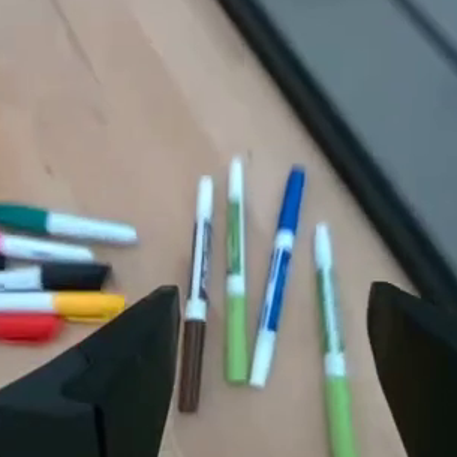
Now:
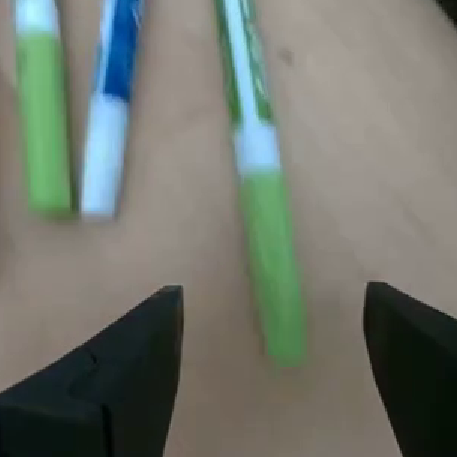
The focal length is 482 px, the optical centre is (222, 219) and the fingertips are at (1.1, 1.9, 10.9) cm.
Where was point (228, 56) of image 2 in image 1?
[324, 319]
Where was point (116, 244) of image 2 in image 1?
[262, 406]
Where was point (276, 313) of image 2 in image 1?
[342, 453]
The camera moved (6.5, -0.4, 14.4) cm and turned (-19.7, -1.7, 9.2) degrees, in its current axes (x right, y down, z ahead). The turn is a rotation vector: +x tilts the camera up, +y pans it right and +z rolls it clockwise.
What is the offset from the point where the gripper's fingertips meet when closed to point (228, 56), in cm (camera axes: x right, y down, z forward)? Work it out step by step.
Same point in image 1: (324, 319)
Lens distortion: small
Without the rotation = (324, 319) rotated by (19.7, 1.7, -9.2) degrees = (340, 133)
Disparity in x = 340 - 228 = 112 px
Pixels from centre = 340 - 222 = 118 px
Depth = (focal length · move right - pixels from centre · move ahead) / disparity = (482 · 6.5 - 118 · 14.4) / 112 = (3133 - 1699.2) / 112 = 1433.8 / 112 = 12.8 cm
Right of the camera = (x - centre x) · depth / focal length = (228 - 222) · 12.8 / 482 = 0.2 cm
Down from the camera = (y - centre y) · depth / focal length = (56 - 219) · 12.8 / 482 = -4.3 cm
From the fingertips = (right, down, depth) - fingertips = (0.2, -4.3, 12.8) - (1.1, 1.9, 10.9) = (-0.9, -6.2, 1.9) cm
Would the fingertips close on that exact spot? no
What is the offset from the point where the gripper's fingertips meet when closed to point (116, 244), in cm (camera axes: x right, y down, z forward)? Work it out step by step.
Same point in image 1: (262, 406)
Lens distortion: small
Without the rotation = (262, 406) rotated by (19.7, 1.7, -9.2) degrees = (288, 223)
Disparity in x = 288 - 116 = 172 px
Pixels from centre = 288 - 222 = 66 px
Depth = (focal length · move right - pixels from centre · move ahead) / disparity = (482 · 6.5 - 66 · 14.4) / 172 = (3133 - 950.4) / 172 = 2182.6 / 172 = 12.7 cm
Right of the camera = (x - centre x) · depth / focal length = (116 - 222) · 12.7 / 482 = -2.8 cm
Down from the camera = (y - centre y) · depth / focal length = (244 - 219) · 12.7 / 482 = 0.7 cm
From the fingertips = (right, down, depth) - fingertips = (-2.8, 0.7, 12.7) - (1.1, 1.9, 10.9) = (-3.9, -1.2, 1.8) cm
Would the fingertips close on that exact spot? no
